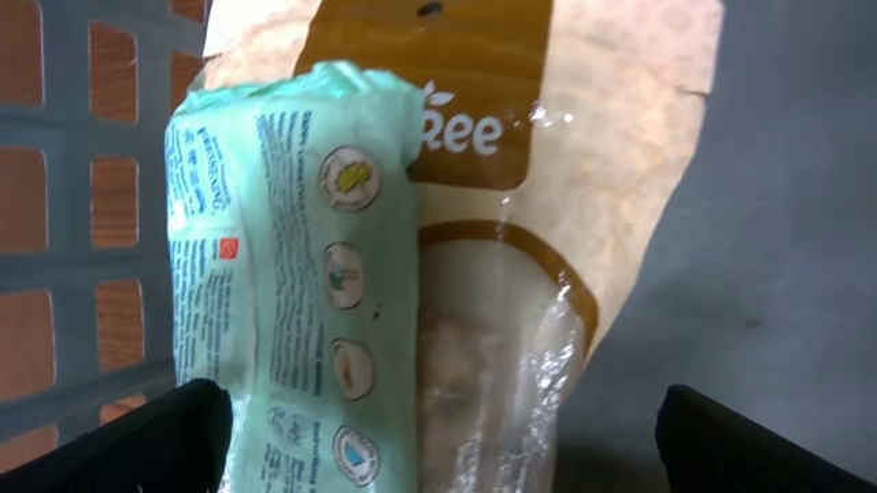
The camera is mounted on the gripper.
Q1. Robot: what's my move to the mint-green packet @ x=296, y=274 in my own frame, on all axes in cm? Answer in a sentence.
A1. Shift 3.0 cm to the left, 2.5 cm up and 1.3 cm forward.

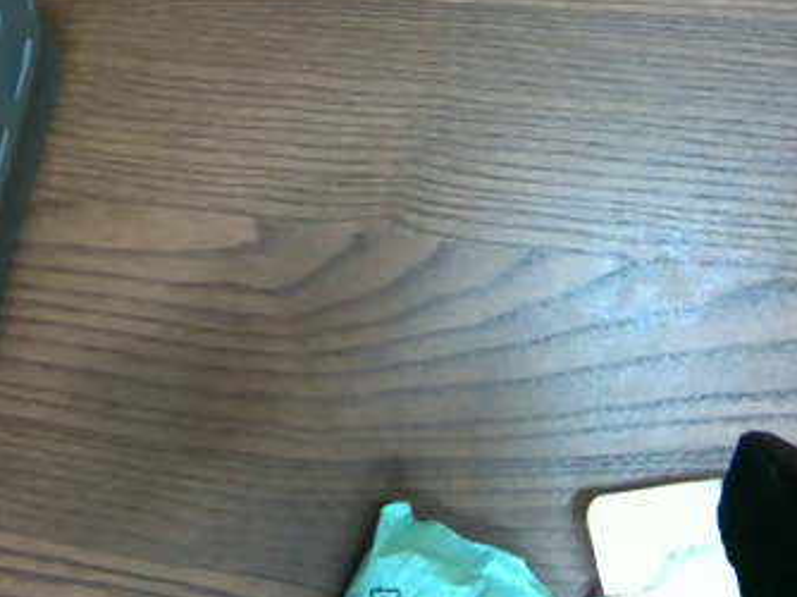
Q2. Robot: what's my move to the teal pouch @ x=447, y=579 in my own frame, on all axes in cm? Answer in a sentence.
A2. Shift 3.2 cm to the right, 13.7 cm down and 8.8 cm forward.

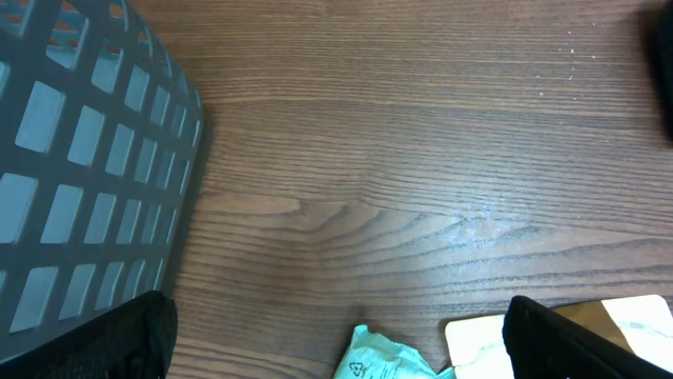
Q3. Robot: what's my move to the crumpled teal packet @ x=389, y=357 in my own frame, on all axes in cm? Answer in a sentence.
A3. Shift 3.7 cm to the right, 13.6 cm down and 9.0 cm forward.

